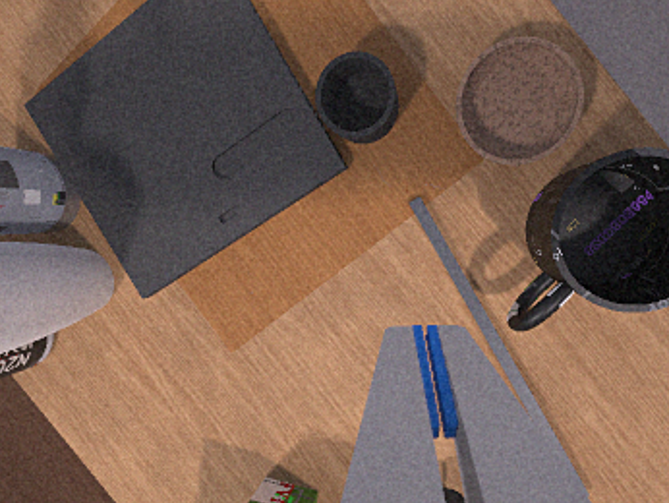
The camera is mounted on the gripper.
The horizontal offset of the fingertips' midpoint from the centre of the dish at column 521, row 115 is 0.106 m.
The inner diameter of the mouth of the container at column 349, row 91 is 0.043 m.
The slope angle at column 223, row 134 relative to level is 1°.
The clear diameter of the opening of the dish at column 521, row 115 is 0.068 m.
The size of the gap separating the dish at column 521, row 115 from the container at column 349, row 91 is 0.036 m.
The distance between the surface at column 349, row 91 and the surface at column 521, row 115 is 0.113 m.
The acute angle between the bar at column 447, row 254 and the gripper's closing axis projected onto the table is 60°.
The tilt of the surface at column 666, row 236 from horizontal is 89°.
